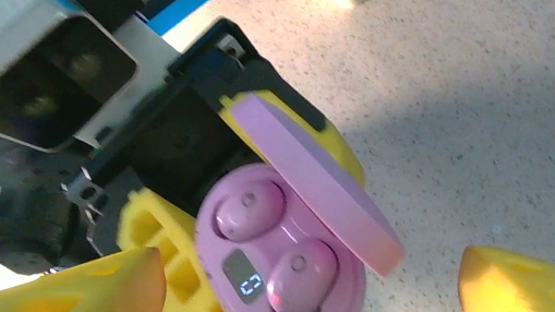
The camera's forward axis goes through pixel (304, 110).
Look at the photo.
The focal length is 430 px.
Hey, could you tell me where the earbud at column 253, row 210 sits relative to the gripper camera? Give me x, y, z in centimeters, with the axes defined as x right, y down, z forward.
(-1.5, 2.9, 12.4)
